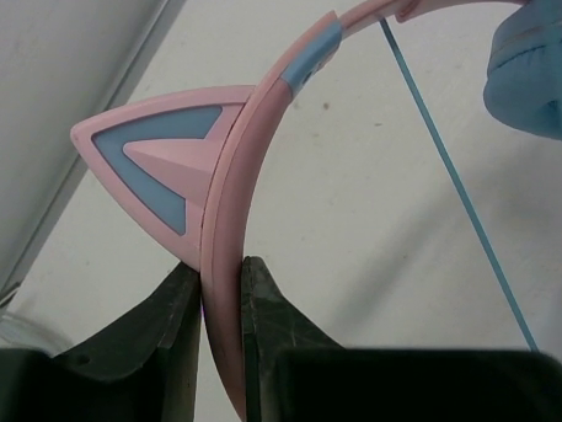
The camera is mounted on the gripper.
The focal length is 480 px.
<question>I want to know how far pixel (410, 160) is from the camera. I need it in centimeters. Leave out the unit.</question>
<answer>35</answer>
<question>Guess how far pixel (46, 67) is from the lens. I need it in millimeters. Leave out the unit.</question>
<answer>482</answer>
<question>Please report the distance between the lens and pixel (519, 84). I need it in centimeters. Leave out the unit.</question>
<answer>16</answer>
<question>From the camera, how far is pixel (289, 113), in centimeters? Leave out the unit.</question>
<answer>40</answer>
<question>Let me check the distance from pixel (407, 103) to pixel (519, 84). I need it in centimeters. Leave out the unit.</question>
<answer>20</answer>
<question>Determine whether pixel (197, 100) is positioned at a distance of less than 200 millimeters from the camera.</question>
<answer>yes</answer>
